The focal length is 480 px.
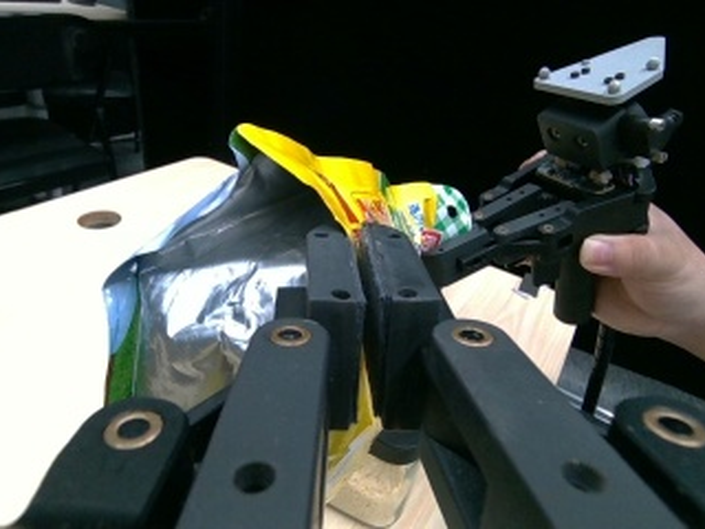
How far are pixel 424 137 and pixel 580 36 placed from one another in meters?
0.384

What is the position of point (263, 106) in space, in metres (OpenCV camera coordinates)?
(-0.264, -0.462, 1.387)

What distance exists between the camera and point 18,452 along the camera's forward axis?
0.289 m

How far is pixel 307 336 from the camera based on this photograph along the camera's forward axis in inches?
2.94

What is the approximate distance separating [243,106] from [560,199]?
128.7 cm

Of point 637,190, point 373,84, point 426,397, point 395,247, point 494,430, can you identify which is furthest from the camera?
point 373,84

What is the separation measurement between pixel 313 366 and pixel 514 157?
115.4 cm

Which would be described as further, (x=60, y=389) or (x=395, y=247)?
(x=60, y=389)

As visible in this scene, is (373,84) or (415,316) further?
(373,84)

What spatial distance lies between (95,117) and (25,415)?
117.4 centimetres

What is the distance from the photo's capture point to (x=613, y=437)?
0.196 ft

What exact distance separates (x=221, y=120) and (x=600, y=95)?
1344mm

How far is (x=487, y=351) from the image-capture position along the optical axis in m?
0.072

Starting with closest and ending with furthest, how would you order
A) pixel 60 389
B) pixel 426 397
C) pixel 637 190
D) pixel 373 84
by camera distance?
pixel 426 397 → pixel 637 190 → pixel 60 389 → pixel 373 84

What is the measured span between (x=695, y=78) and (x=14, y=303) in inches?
44.97

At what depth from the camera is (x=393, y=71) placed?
1.172m

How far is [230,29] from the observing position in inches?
51.91

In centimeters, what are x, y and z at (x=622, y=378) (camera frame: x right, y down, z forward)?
(72.0, 30.4, 132.3)

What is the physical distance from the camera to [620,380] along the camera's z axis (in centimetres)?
131.2

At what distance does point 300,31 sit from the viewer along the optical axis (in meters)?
1.237

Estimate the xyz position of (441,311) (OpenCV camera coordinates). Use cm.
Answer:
(1.5, 0.8, 8.5)

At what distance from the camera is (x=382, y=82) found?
119.5 cm

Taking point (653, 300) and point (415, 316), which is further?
point (653, 300)
